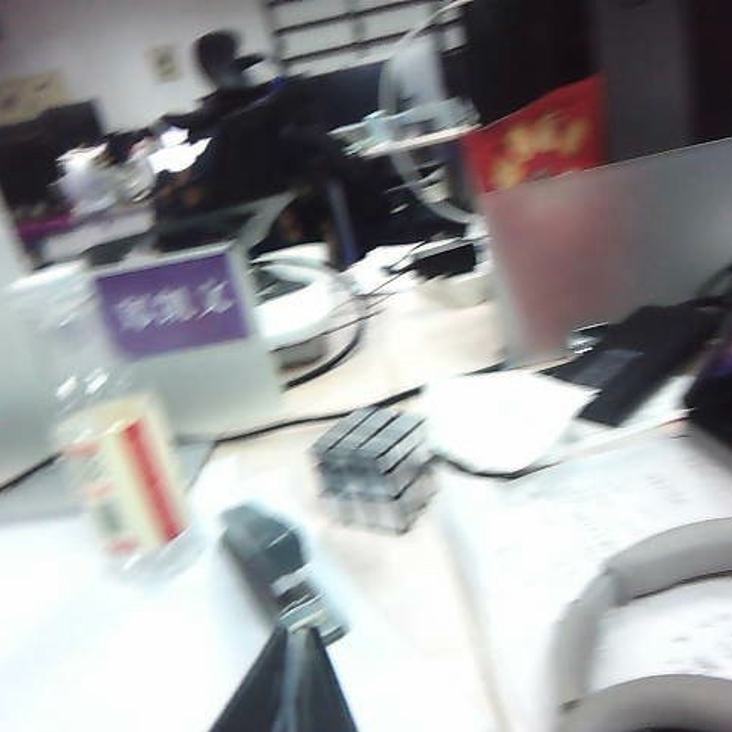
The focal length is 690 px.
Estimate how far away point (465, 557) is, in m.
0.40
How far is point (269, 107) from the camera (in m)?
1.47
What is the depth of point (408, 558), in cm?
41.2
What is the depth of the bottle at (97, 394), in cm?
42.2
